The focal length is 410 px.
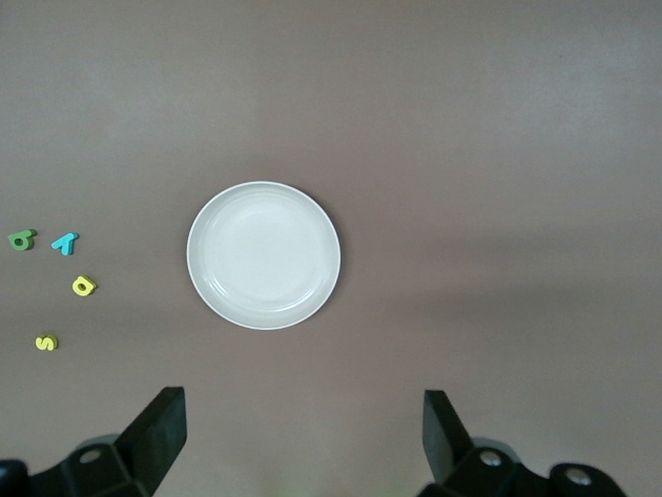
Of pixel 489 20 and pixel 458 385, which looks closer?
pixel 489 20

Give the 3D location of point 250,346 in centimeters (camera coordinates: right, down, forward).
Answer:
(-11.5, 14.0, 58.1)

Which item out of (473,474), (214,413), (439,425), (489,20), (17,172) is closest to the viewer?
(473,474)

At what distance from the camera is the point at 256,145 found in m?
0.519

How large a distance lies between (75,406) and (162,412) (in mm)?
605

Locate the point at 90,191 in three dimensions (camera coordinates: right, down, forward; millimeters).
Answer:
(-315, -74, 533)

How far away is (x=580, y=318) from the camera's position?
570 mm

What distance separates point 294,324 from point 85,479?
0.478 meters

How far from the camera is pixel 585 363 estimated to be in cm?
58.6

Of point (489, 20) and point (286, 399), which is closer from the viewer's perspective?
point (489, 20)

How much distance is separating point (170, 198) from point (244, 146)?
119 mm

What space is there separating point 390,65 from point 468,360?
417mm

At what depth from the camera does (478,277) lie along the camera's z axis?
0.558m

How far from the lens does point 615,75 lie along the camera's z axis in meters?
0.499

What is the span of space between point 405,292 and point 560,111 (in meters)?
0.305

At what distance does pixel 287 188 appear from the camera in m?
0.511

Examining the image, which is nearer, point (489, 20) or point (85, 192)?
point (489, 20)

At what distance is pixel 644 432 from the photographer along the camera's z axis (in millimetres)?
609

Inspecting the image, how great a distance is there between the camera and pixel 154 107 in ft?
1.671

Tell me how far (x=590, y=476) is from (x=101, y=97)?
591 millimetres

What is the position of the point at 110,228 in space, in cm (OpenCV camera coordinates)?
(-29.4, -2.7, 54.4)

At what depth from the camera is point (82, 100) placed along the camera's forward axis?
507 mm

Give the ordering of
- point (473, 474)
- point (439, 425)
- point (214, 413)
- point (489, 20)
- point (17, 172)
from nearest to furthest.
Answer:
point (473, 474) < point (439, 425) < point (489, 20) < point (17, 172) < point (214, 413)
